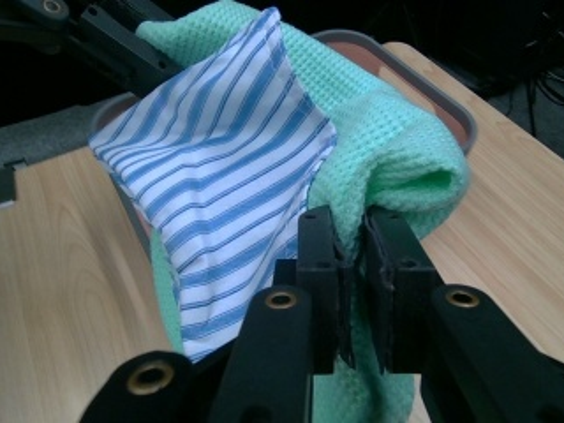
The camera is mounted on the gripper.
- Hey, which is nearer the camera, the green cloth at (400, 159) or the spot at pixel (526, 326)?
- The green cloth at (400, 159) is closest.
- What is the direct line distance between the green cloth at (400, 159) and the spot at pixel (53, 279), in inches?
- About 12.9 inches, straight-line.
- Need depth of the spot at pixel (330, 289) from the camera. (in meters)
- Depth: 0.075 meters.
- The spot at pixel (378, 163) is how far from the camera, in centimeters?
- 10.1 centimeters.
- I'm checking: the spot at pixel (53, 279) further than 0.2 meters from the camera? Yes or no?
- Yes
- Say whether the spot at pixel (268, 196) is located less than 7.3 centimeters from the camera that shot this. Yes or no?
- No
